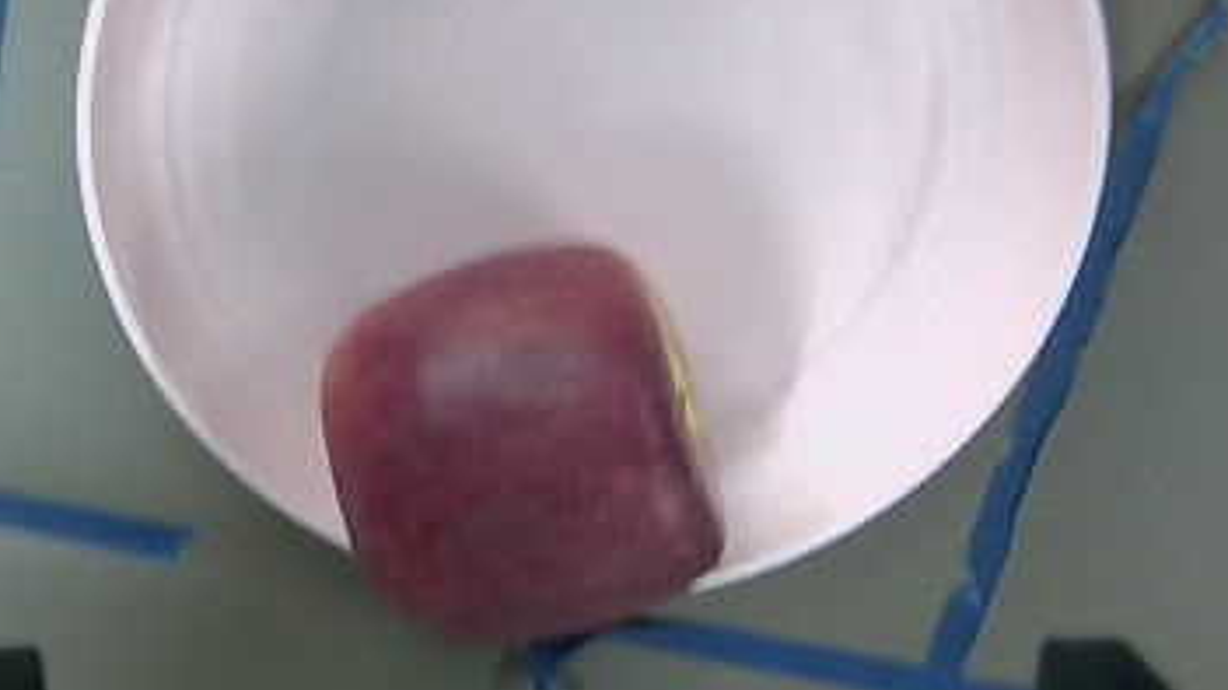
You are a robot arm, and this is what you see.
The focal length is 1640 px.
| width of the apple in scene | 3 in. |
